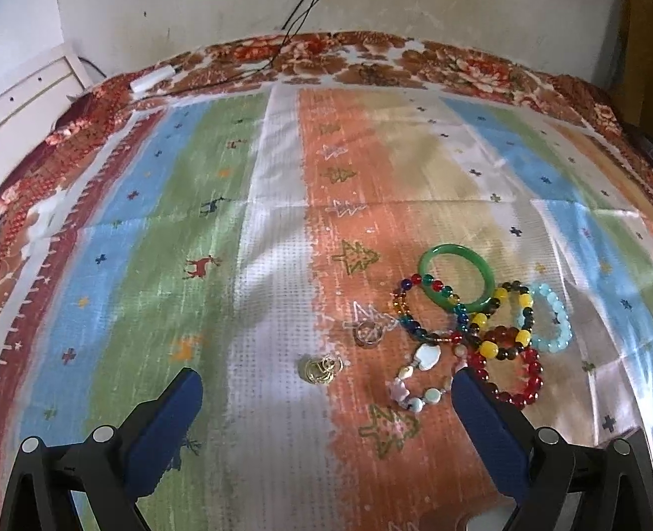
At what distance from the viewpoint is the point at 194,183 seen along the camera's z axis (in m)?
0.351

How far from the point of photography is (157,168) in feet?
1.258

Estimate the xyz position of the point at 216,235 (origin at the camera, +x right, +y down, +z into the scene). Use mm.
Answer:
(-108, -30, 287)

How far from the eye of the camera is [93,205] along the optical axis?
33.7 centimetres

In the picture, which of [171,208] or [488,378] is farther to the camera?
[171,208]

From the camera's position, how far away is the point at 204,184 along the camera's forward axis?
0.348 m

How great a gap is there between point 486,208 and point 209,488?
379 mm

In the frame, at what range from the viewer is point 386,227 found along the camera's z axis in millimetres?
299

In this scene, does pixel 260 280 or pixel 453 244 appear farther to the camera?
pixel 453 244

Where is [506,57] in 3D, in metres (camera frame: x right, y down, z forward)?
(0.636, -0.762, 0.768)

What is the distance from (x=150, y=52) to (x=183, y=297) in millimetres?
1022

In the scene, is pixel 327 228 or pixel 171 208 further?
pixel 171 208

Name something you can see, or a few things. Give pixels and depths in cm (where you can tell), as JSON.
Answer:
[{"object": "floral bedspread", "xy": [372, 57], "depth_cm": 71.9}, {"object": "multicolour bead bracelet", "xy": [422, 311]}, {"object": "green bangle", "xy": [457, 276]}, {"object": "red bead bracelet", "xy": [519, 379]}, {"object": "striped cloth", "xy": [223, 257], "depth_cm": 26.8}, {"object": "light blue bead bracelet", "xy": [558, 319]}]

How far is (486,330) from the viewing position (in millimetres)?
223

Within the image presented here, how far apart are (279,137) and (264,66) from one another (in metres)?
0.435

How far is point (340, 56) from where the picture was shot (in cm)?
71.9

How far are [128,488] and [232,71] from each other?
34.45 inches

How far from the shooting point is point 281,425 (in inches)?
6.81
